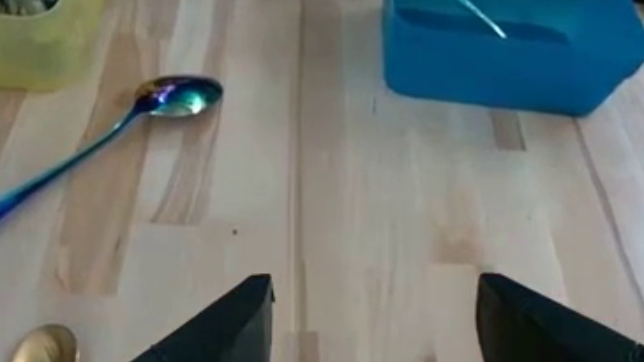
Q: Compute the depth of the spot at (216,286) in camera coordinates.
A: Approximately 31.9 cm.
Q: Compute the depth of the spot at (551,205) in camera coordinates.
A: Approximately 38.3 cm.
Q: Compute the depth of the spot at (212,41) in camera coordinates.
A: Approximately 44.5 cm.
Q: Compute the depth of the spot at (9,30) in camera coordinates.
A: Approximately 35.0 cm.
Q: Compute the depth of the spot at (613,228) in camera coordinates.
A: Approximately 37.6 cm.
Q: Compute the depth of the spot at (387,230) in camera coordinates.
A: Approximately 35.6 cm.
